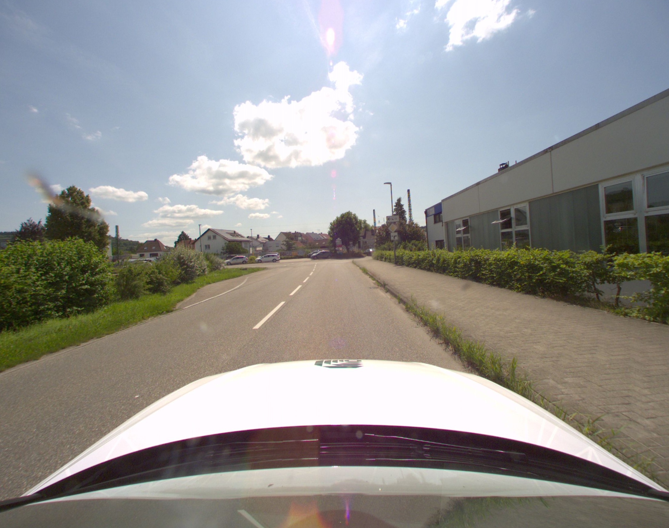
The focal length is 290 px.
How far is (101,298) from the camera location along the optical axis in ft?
34.3

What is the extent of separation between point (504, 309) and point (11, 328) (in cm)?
1169

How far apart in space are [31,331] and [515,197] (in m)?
15.9

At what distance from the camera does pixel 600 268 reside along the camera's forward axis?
5.92 metres

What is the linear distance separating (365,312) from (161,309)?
7.15m

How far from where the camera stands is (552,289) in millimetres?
6599

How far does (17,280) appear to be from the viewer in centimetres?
741

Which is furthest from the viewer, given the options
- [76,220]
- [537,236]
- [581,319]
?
[76,220]

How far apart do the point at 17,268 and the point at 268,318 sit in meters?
7.35

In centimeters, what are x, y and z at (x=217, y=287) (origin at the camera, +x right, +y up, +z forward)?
(-663, -131, 1641)

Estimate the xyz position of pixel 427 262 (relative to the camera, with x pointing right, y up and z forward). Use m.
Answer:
(4.92, 0.09, 15.10)

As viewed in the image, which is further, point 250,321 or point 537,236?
point 537,236

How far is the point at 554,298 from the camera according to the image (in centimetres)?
617

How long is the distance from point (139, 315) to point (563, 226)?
13834mm

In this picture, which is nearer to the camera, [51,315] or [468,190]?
[51,315]

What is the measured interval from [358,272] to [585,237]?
12510 mm

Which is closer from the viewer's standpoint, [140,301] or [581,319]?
[581,319]

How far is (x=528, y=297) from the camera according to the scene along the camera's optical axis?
6.54 metres

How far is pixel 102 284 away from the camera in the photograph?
10016 mm

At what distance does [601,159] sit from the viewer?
766 centimetres

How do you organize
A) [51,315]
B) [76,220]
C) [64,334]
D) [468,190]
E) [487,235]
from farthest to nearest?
[76,220], [468,190], [487,235], [51,315], [64,334]

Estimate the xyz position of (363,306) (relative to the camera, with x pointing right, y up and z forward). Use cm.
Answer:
(82, -114, 799)

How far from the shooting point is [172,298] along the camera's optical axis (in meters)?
12.1
